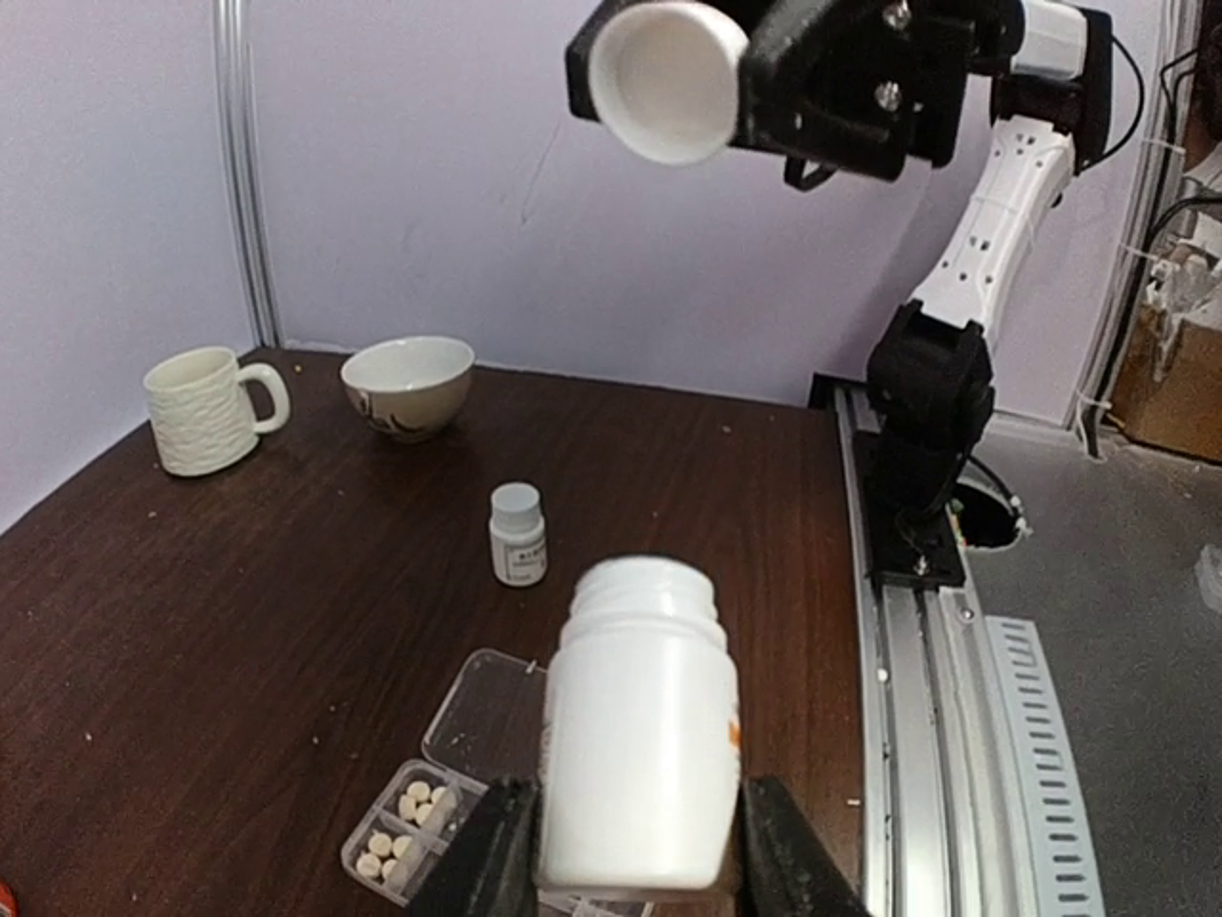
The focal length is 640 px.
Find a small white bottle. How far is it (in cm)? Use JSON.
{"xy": [516, 526], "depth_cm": 36.9}
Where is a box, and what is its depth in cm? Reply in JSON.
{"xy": [485, 730], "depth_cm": 30.4}
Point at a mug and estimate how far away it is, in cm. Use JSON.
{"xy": [201, 411], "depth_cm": 45.5}
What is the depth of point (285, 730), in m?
0.29
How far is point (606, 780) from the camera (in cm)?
8.1
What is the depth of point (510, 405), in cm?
59.6
